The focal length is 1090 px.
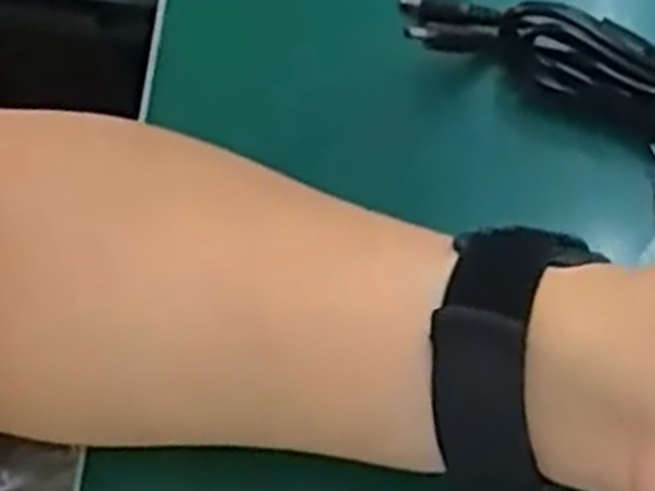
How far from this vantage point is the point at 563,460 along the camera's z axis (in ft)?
0.782

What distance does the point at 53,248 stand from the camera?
10.96 inches

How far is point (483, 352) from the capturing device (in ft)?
0.768

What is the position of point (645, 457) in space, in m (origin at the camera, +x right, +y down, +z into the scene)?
(0.067, 0.045, 0.224)

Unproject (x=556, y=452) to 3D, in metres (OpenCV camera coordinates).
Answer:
(0.051, 0.046, 0.237)

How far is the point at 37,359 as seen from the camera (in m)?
0.281

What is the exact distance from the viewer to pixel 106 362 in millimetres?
282

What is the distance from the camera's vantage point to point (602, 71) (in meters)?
0.337

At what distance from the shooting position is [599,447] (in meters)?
0.229

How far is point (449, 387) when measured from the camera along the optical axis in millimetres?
244

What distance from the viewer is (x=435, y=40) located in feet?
1.157
